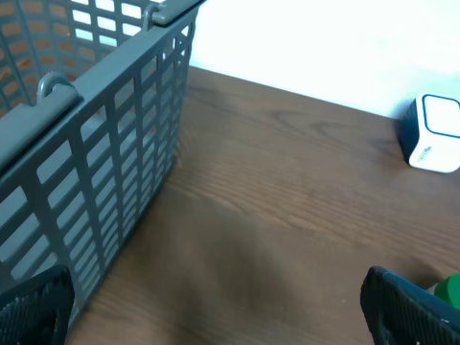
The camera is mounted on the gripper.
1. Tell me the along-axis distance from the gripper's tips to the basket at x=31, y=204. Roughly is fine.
63 mm
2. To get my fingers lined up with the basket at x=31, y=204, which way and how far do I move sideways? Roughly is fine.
93 mm to the left
